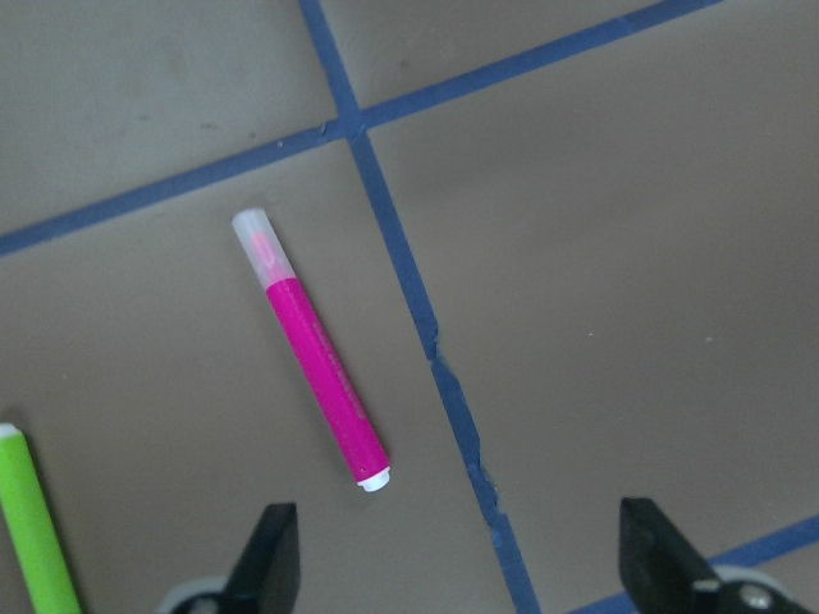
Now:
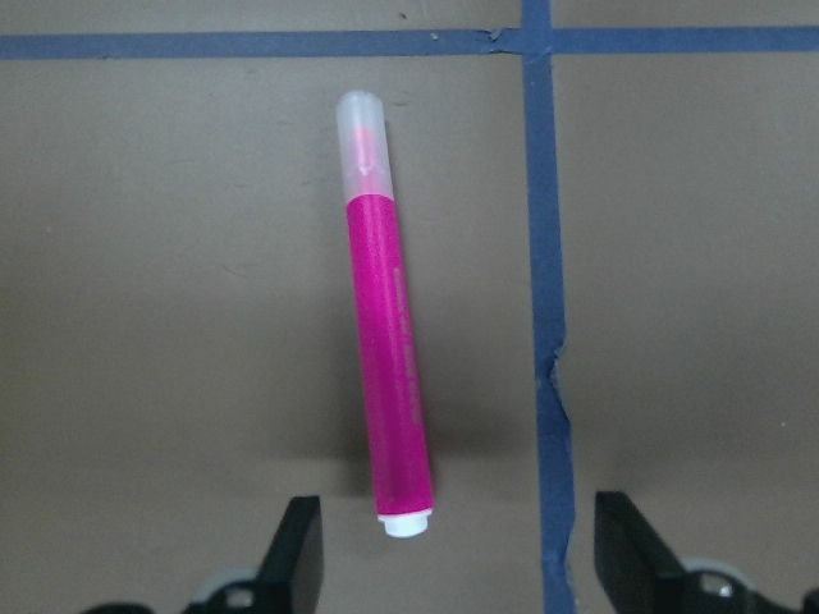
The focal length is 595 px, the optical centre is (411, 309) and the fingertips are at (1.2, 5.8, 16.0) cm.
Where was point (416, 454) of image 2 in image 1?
[369, 437]
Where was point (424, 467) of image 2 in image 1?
[376, 443]
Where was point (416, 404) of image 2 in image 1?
[358, 406]
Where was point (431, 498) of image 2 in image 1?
[387, 460]
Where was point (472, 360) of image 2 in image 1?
[384, 362]
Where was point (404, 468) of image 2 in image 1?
[364, 448]
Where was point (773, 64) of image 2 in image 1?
[519, 87]
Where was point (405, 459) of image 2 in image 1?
[362, 443]
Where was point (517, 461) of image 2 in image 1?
[433, 416]
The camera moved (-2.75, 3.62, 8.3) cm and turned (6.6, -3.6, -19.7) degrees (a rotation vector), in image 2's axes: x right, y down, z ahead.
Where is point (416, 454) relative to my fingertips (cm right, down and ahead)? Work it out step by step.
Same point in image 1: (369, 437)
Lens distortion: small
Corrected for the turn = (369, 437) rotated by (-6.6, 3.6, 19.7) degrees = (351, 493)
Disparity in x = 351 - 416 = -65 px
Pixels from centre = 351 - 411 = -60 px
Depth = (focal length * move right - pixels from centre * move ahead) / disparity = (595 * (-2.75) - (-60) * 8.3) / (-65) = (-1636.25 - (-498)) / (-65) = -1138.25 / (-65) = 17.5 cm
Right of the camera = (x - centre x) * depth / focal length = (416 - 411) * 17.5 / 595 = 0.1 cm
Down from the camera = (y - centre y) * depth / focal length = (454 - 309) * 17.5 / 595 = 4.3 cm
Offset = (right, down, depth) - fingertips = (0.1, 4.3, 17.5) - (1.2, 5.8, 16.0) = (-1.1, -1.5, 1.5) cm
Between the fingers? no
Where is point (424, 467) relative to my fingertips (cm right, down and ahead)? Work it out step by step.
Same point in image 1: (376, 443)
Lens distortion: small
Corrected for the turn = (376, 443) rotated by (-6.6, 3.6, 19.7) degrees = (356, 501)
Disparity in x = 356 - 424 = -68 px
Pixels from centre = 356 - 411 = -55 px
Depth = (focal length * move right - pixels from centre * move ahead) / disparity = (595 * (-2.75) - (-55) * 8.3) / (-68) = (-1636.25 - (-456.5)) / (-68) = -1179.75 / (-68) = 17.3 cm
Right of the camera = (x - centre x) * depth / focal length = (424 - 411) * 17.3 / 595 = 0.4 cm
Down from the camera = (y - centre y) * depth / focal length = (467 - 309) * 17.3 / 595 = 4.6 cm
Offset = (right, down, depth) - fingertips = (0.4, 4.6, 17.3) - (1.2, 5.8, 16.0) = (-0.8, -1.2, 1.3) cm
Between the fingers? maybe
